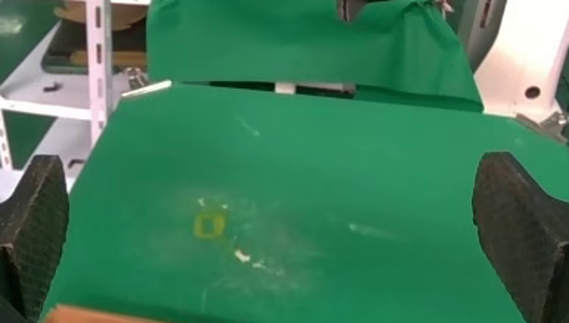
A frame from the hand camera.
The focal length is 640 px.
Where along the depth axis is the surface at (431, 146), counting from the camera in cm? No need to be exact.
83 cm

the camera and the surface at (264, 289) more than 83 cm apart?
no

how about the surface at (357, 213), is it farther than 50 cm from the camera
yes

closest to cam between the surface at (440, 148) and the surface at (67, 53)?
the surface at (440, 148)

